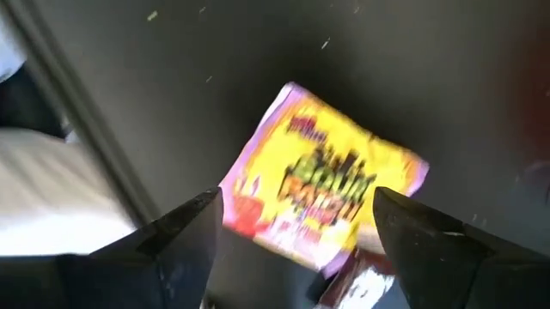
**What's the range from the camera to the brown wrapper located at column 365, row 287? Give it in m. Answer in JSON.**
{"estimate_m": 0.145}

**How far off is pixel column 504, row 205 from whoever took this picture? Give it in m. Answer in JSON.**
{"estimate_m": 0.134}

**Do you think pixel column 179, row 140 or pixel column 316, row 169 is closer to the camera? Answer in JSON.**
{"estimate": "pixel column 316, row 169"}

